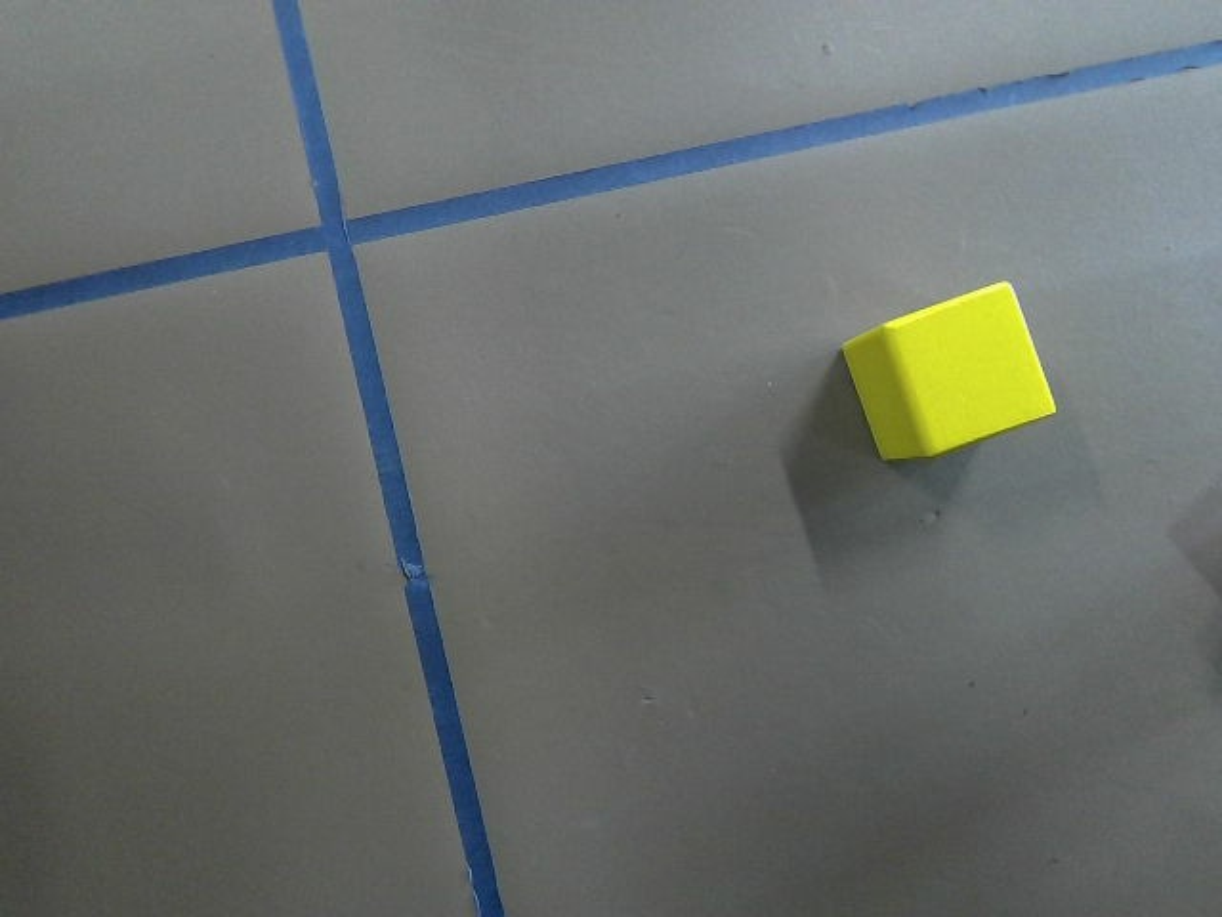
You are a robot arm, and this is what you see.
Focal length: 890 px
Grasp planning: width of the yellow block at (948, 373)? I need it in cm.

Roughly 6.1 centimeters

